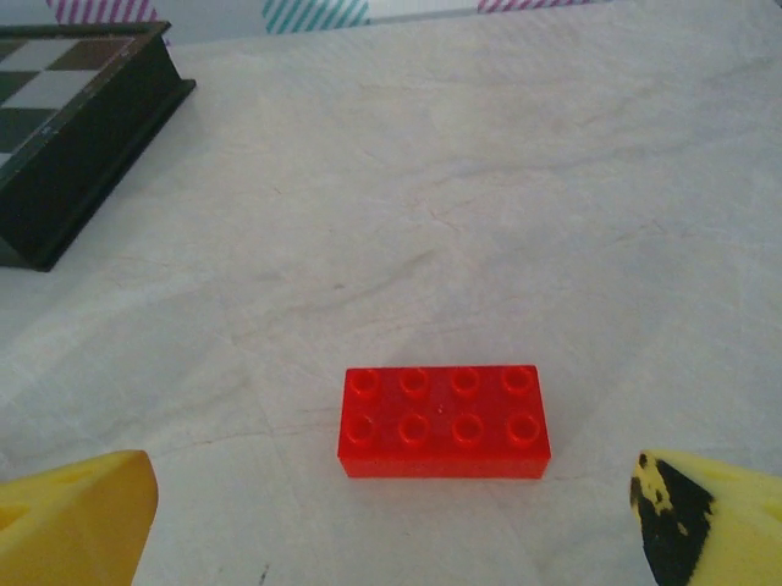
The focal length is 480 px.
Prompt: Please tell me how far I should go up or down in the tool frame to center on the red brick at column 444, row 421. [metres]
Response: You'd move 0.028 m down.

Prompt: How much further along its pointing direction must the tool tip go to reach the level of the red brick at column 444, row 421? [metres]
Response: It's 0.047 m.

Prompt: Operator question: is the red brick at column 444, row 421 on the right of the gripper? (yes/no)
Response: yes

